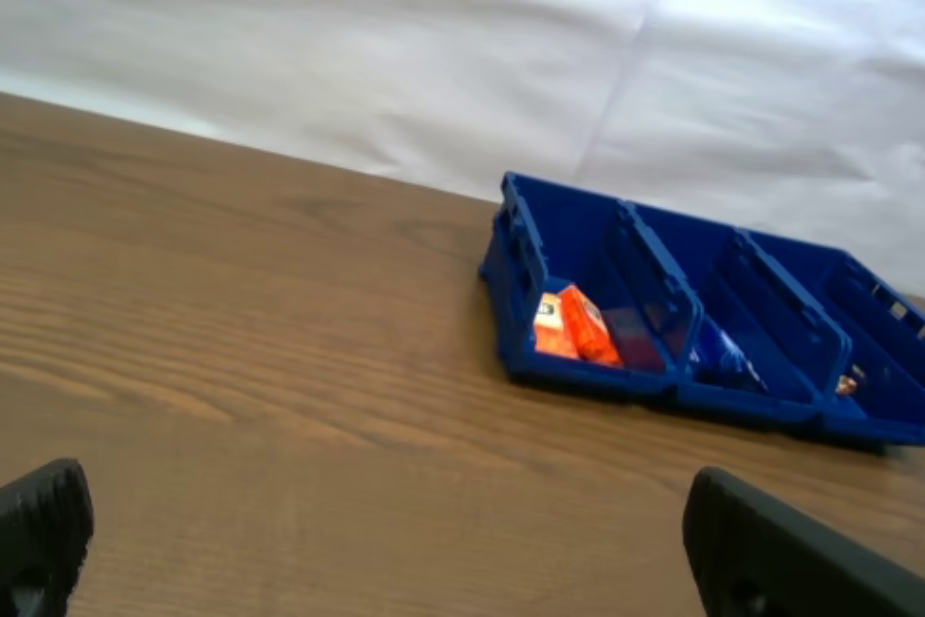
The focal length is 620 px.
- Would the gripper have to move left or right to meet the blue three-compartment tray @ <674, 271>? Reply in plain English.
- Right, no doubt.
- Tell me the along-axis distance from the gripper's tips to the blue three-compartment tray @ <674, 271>. Reply in plain English.
- That'd be 29.3 cm.
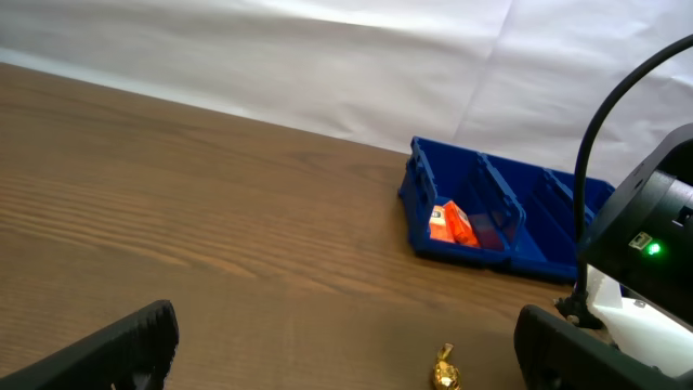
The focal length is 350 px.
- Would the gripper have to move left or right to meet the gold candy @ <446, 374>? Reply in plain English.
- Right, no doubt.
- Tell me the along-axis distance from the gripper's tips to the gold candy @ <446, 374>. Reply in plain English.
- That'd be 11.1 cm.
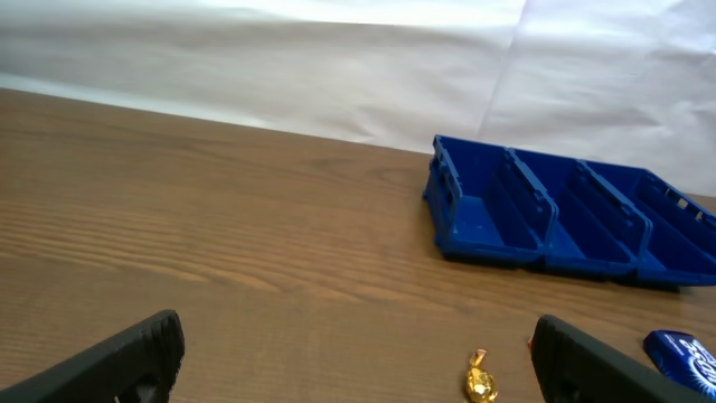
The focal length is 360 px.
- Would the gripper have to move left or right to meet the gold candy @ <481, 381>? Reply in plain English.
- Right, no doubt.
- Tell me the along-axis distance from the gripper's tips to the gold candy @ <481, 381>. Reply in plain English.
- That'd be 11.1 cm.
